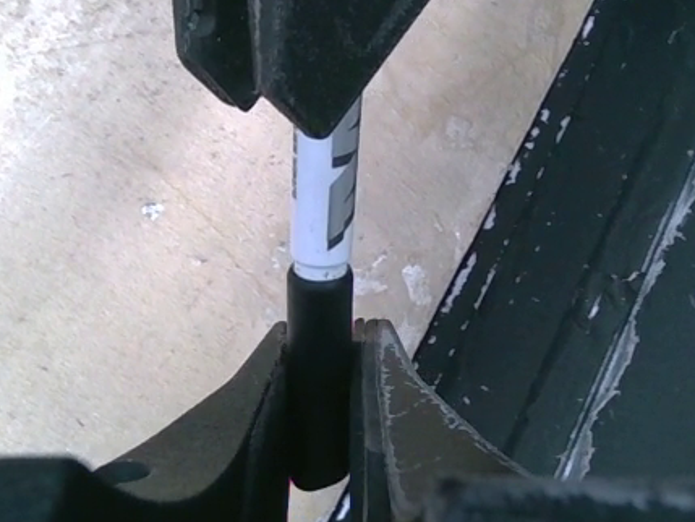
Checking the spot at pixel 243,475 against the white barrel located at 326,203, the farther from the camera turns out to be the white barrel located at 326,203.
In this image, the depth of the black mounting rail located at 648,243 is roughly 0.250 metres.
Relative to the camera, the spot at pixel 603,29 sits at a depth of 0.262 metres.
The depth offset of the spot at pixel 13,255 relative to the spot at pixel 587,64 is -0.044 metres.
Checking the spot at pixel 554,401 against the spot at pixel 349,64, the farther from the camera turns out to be the spot at pixel 554,401.
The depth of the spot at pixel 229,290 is 0.225 metres.
